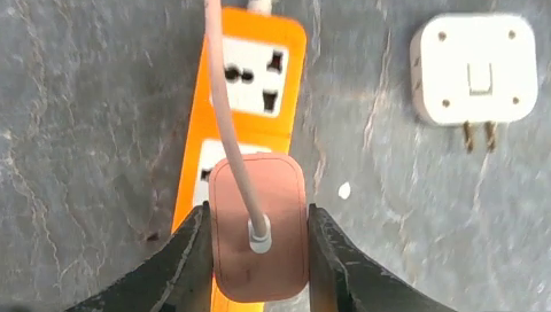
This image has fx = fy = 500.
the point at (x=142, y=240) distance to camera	26.0 cm
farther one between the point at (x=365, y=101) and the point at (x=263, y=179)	the point at (x=365, y=101)
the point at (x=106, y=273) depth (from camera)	25.8 cm
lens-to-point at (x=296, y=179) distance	14.2 cm
